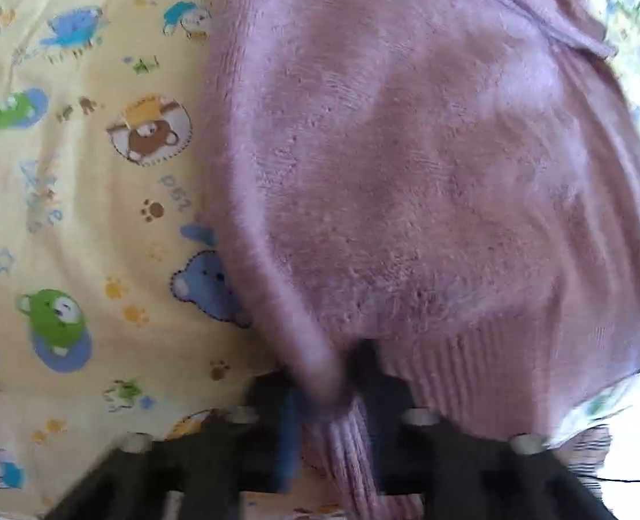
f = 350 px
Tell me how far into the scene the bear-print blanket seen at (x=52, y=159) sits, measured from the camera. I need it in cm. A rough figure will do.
Roughly 11 centimeters.
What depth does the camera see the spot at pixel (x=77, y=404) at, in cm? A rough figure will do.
Roughly 10 centimeters.
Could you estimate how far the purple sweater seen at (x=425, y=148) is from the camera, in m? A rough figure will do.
Roughly 0.15 meters.
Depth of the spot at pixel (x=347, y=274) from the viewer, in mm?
Roughly 129 millimeters.
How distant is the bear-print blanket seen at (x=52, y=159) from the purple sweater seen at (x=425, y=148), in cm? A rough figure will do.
Roughly 17 centimeters.
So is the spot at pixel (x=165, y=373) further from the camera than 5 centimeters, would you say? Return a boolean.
True
